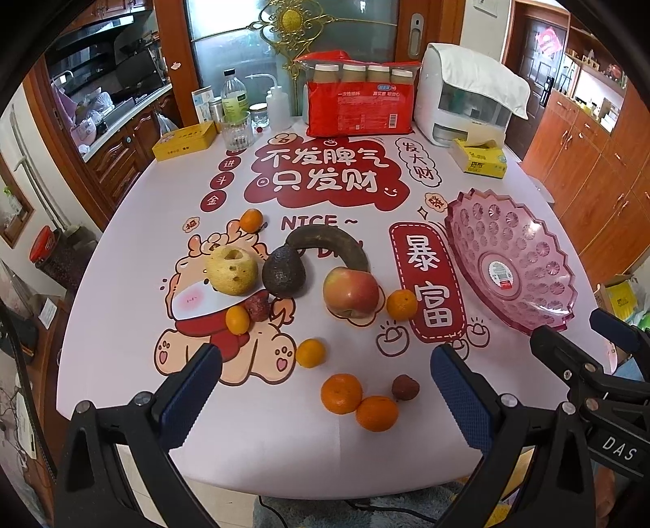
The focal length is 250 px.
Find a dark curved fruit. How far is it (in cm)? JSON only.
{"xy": [305, 237], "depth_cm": 36.2}
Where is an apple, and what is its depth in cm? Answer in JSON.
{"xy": [350, 292], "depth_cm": 27.9}
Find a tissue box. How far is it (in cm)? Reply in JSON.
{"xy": [486, 160], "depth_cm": 46.5}
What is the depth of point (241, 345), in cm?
29.9
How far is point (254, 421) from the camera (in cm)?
24.9
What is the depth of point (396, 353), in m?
0.293
